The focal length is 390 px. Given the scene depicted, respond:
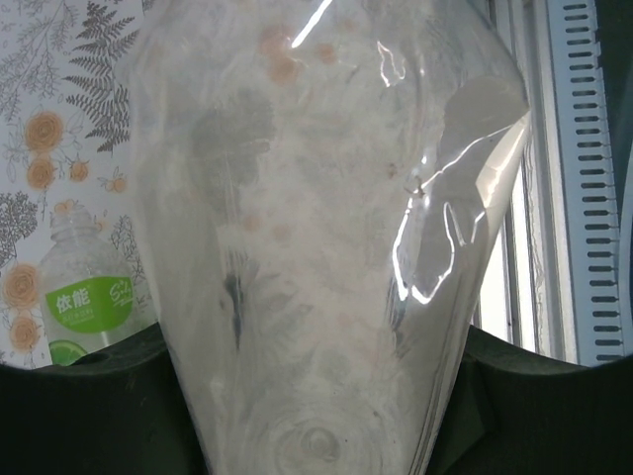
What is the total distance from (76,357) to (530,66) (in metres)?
0.424

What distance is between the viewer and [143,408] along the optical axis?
6.5 centimetres

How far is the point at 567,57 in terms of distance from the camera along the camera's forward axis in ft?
1.052

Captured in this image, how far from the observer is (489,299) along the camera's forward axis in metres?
0.304

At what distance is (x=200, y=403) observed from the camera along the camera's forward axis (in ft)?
0.274

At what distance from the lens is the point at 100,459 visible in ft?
0.178

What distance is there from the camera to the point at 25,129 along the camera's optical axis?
0.370m

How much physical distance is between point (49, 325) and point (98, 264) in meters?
0.072

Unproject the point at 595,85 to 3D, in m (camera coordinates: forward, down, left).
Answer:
(0.315, -0.126, -0.233)

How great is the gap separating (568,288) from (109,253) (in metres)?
0.384

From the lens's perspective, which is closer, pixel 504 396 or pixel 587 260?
pixel 504 396

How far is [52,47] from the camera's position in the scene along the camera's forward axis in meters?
0.379

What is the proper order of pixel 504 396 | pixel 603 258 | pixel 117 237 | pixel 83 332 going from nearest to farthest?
pixel 504 396 < pixel 83 332 < pixel 603 258 < pixel 117 237

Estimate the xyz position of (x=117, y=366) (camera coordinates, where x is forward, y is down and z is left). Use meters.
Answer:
(0.068, 0.023, 0.035)

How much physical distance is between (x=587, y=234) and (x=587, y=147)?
70 millimetres

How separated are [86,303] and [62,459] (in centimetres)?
26.8

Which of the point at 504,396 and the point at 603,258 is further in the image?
the point at 603,258

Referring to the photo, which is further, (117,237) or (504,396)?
(117,237)

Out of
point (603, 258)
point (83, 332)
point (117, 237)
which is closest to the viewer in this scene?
point (83, 332)

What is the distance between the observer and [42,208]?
14.08 inches

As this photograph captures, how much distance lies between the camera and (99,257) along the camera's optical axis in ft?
1.130

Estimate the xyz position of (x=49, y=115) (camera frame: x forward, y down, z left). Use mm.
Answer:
(369, -118, 253)

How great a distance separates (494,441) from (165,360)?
60 mm
